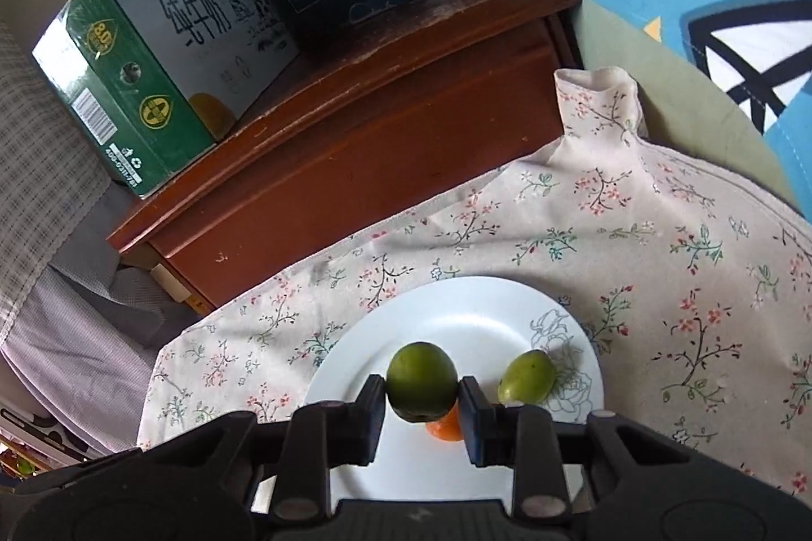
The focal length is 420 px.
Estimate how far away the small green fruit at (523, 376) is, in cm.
22.9
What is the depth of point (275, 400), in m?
0.328
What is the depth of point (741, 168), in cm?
16.4
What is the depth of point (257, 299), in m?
0.425
